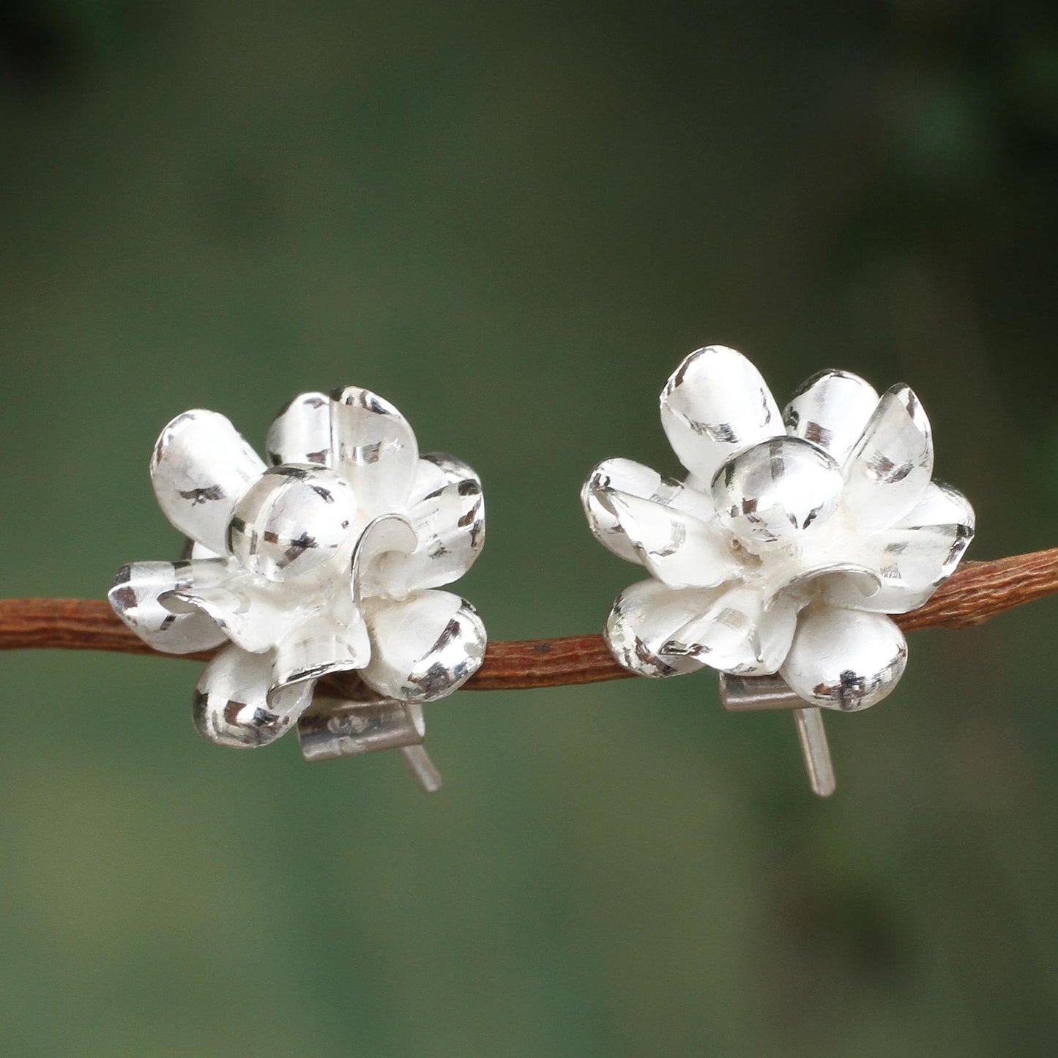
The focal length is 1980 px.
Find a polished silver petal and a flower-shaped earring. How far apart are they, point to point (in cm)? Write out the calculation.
Polished silver petal: pixel (912, 553), depth ≈ 7.0 cm
Flower-shaped earring: pixel (779, 539), depth ≈ 6.9 cm
Gap in the image plane ≈ 0.5 cm
Depth gap = 7.0 - 6.9 = 0.1 cm
Straight-line distance = √(gap in the image plane² + depth gap²) = √(0.5² + 0.1²) = 0.5 cm
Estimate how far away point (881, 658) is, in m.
0.070
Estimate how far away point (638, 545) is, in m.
0.069
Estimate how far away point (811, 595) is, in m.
0.072
